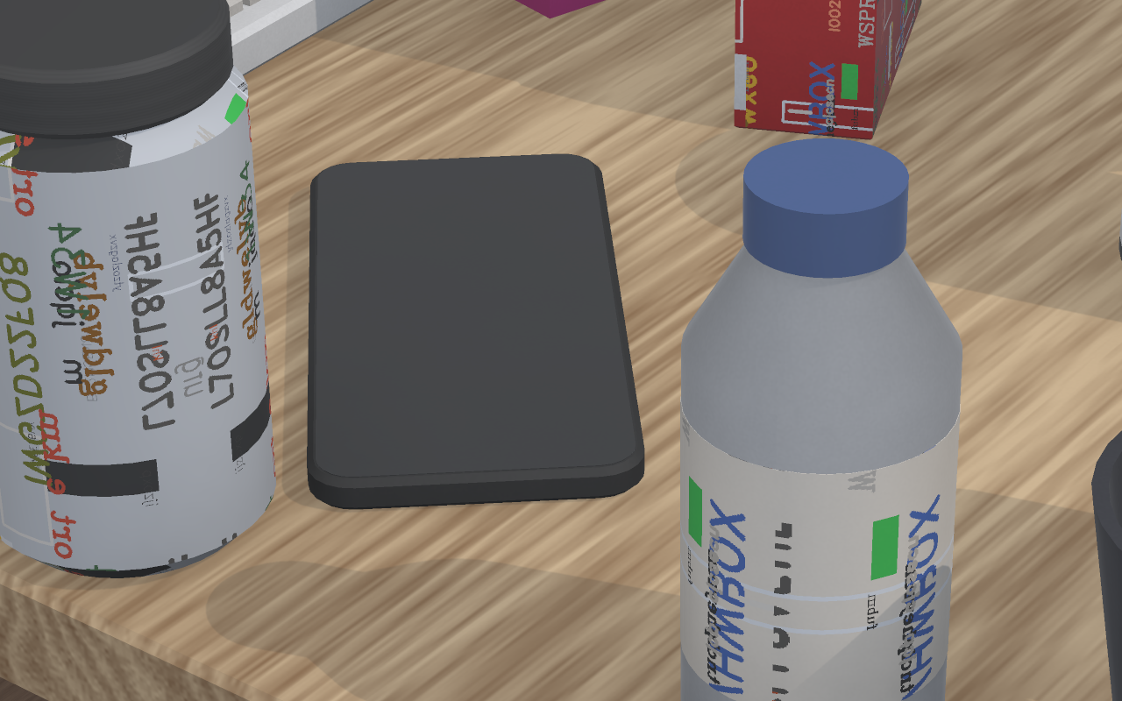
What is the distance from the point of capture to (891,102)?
0.89 metres

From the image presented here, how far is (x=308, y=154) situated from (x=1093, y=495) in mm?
345

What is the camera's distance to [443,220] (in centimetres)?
81.8

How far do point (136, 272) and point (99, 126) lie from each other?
0.106ft

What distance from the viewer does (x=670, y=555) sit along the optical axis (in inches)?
27.68

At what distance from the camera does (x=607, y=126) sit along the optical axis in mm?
880

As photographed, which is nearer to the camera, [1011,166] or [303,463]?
[303,463]

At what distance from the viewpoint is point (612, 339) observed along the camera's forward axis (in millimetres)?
766

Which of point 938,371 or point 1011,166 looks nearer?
point 938,371

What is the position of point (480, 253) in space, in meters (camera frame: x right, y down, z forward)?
(-0.020, -0.024, 0.803)

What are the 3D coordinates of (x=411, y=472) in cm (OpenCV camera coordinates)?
(-3.3, 2.7, 71.8)

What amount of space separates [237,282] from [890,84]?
27.3 cm

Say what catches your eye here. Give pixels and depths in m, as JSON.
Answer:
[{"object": "phone", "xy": [466, 336], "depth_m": 0.769}]

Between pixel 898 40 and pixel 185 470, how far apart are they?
0.30m

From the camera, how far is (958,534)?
0.71 metres

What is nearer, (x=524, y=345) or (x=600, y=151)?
(x=524, y=345)

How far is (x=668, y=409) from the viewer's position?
2.475ft

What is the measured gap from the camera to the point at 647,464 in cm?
73.4
